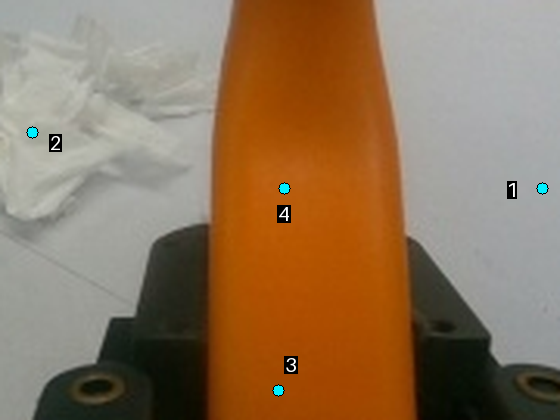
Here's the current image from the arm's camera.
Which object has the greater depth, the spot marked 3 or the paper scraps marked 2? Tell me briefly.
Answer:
The paper scraps marked 2 is farther.
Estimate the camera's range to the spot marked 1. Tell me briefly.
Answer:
Its depth is about 0.280m.
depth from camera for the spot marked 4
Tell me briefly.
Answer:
It's about 0.081m away.
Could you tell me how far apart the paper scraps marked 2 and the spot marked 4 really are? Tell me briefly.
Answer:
Roughly 0.238m in a straight line.
